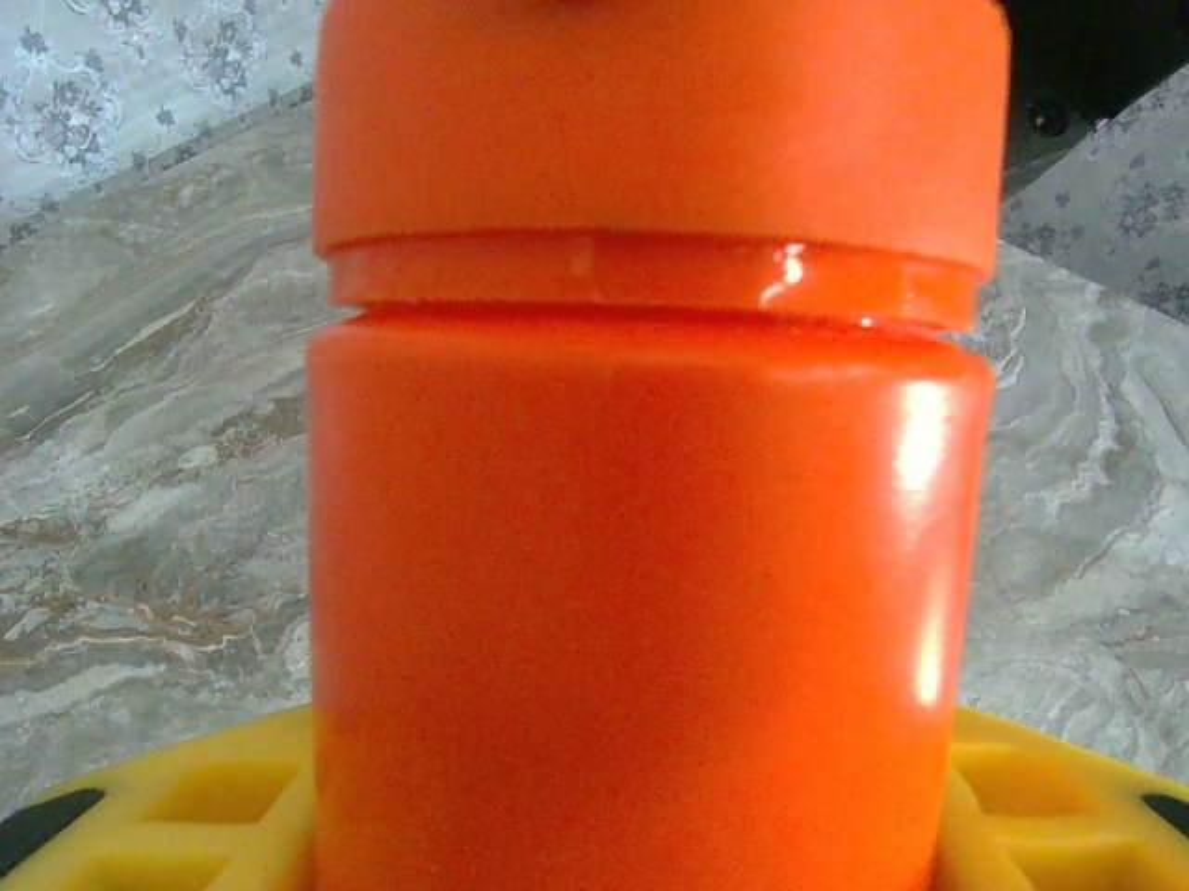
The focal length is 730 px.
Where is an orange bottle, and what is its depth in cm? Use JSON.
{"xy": [651, 422], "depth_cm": 4.4}
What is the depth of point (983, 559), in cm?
37.6
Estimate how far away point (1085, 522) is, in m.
0.402
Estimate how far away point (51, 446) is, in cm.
33.5
